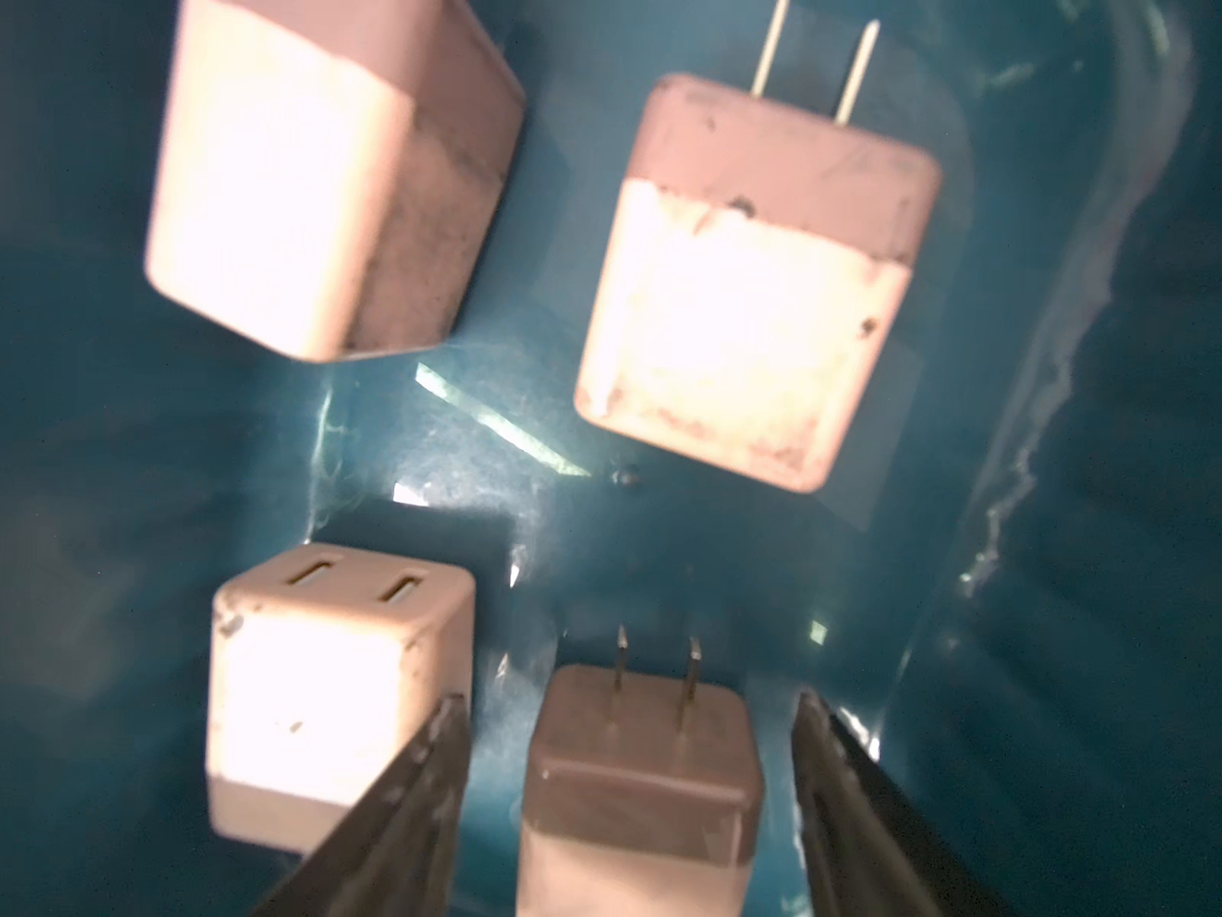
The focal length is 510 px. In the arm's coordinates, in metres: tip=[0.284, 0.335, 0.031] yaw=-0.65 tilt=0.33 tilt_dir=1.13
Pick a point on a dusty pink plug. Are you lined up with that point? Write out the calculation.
Dusty pink plug: pixel (640, 761)
Going straight down, the gripper lands at: (639, 742)
Offset right in the image ≈ 0.001 m
Offset up in the image ≈ 0.002 m
Image right, in the arm's axes = (cos(yaw), sin(yaw)) = (cos(-0.65), sin(-0.65)) = (0.796, -0.605)
Image up, in the arm's axes = (-sin(yaw), cos(yaw)) = (0.605, 0.796)
Move = offset right × image right + offset up × image up = 0.001 × (0.796, -0.605) + 0.002 × (0.605, 0.796) = (0.002, 0.001) m
New position = tip + move = (0.284, 0.335) + (0.002, 0.001) = (0.286, 0.336) m
Length of the move = √(0.002² + 0.001²) = 0.002 m
Lined up (within 0.02 m)? 0.002 < 0.02, so yes
